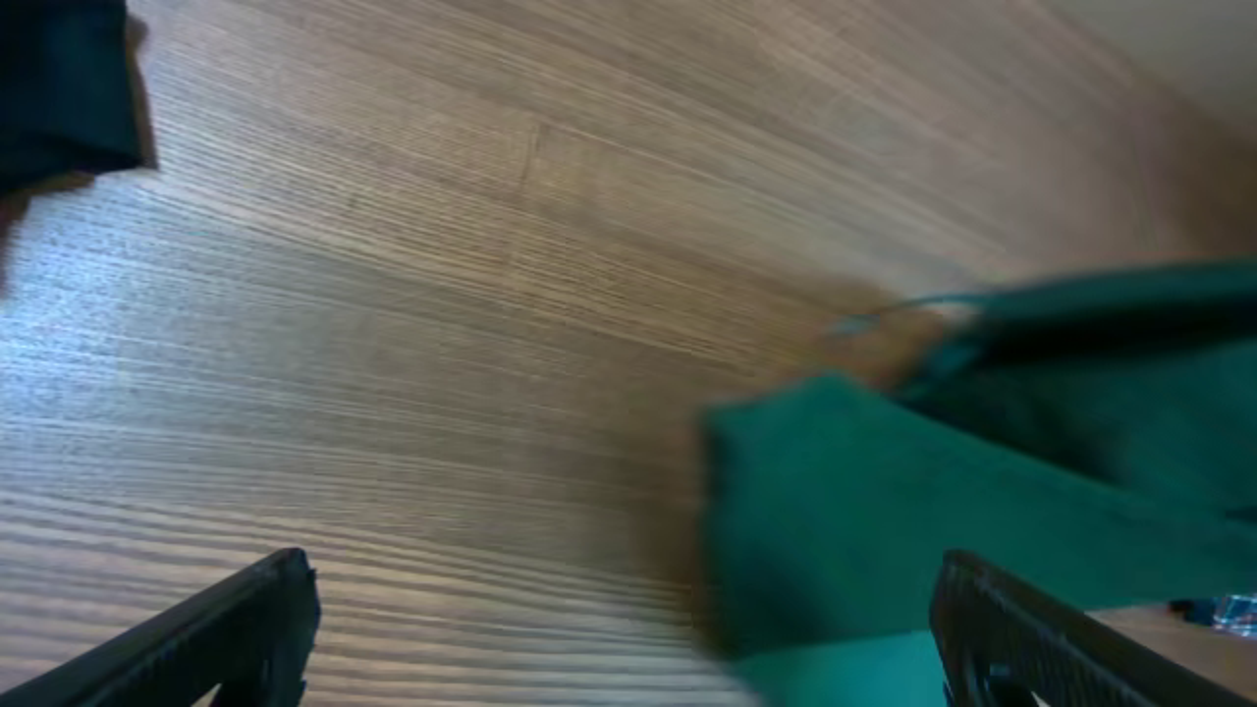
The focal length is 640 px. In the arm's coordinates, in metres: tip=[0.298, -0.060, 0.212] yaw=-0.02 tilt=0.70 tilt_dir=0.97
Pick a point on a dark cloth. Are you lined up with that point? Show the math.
Dark cloth: at (67, 108)
Where the gripper would land, going straight down: (426, 474)
Offset right in the picture ≈ -0.138 m
Offset up in the picture ≈ 0.138 m
Picture right, in the arm's axes = (cos(yaw), sin(yaw)) = (cos(-0.02), sin(-0.02)) = (1.000, -0.020)
Picture up, in the arm's axes = (-sin(yaw), cos(yaw)) = (0.020, 1.000)
Move = offset right × picture right + offset up × picture up = -0.138 × (1.000, -0.020) + 0.138 × (0.020, 1.000) = (-0.135, 0.141) m
Target = tip + move = (0.298, -0.060) + (-0.135, 0.141) = (0.163, 0.081) m
Distance to move = √((-0.135)² + 0.141²) = 0.195 m
Lined up (within 0.02 m)? 0.195 ≥ 0.02, so no
